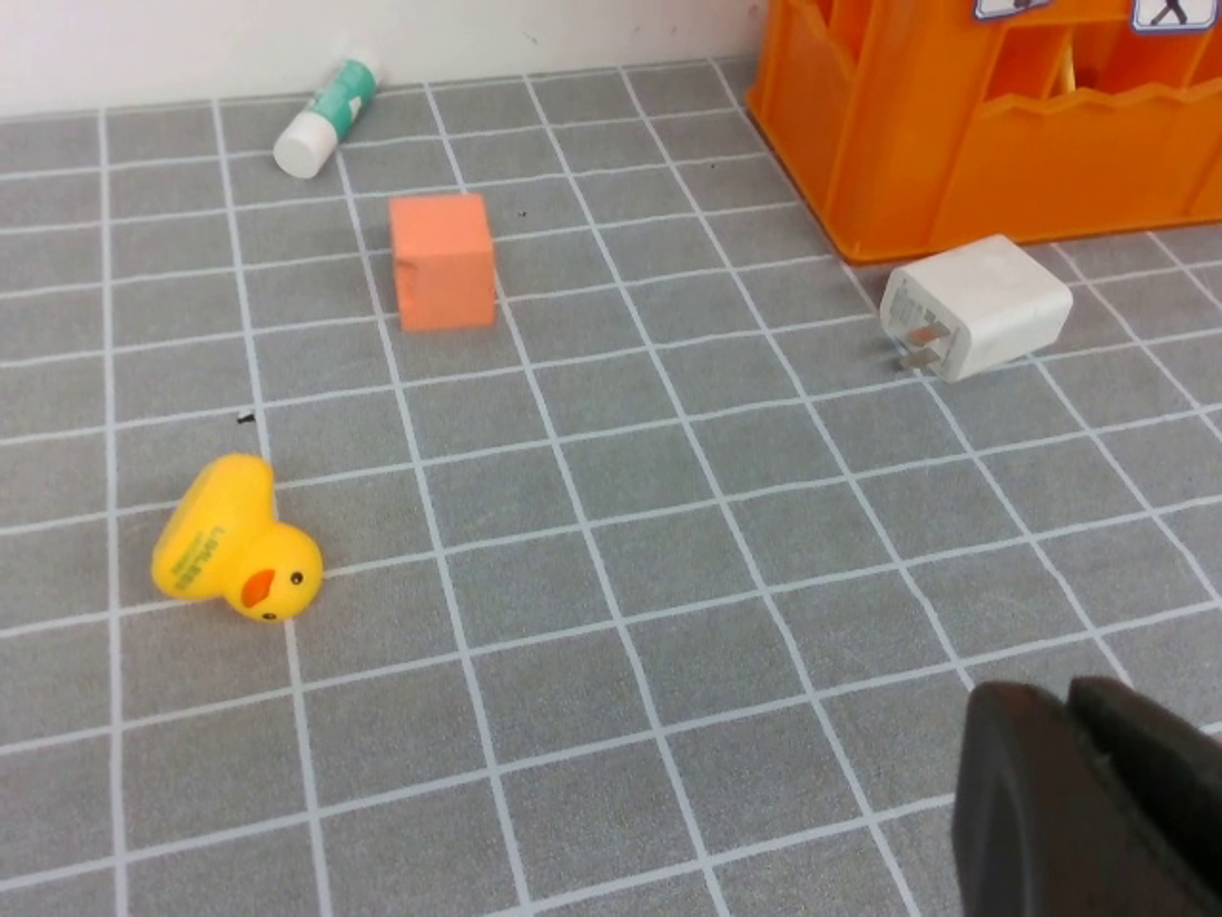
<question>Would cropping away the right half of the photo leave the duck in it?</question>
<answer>Yes.</answer>
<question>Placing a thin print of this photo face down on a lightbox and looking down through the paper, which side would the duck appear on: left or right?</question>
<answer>Right.</answer>
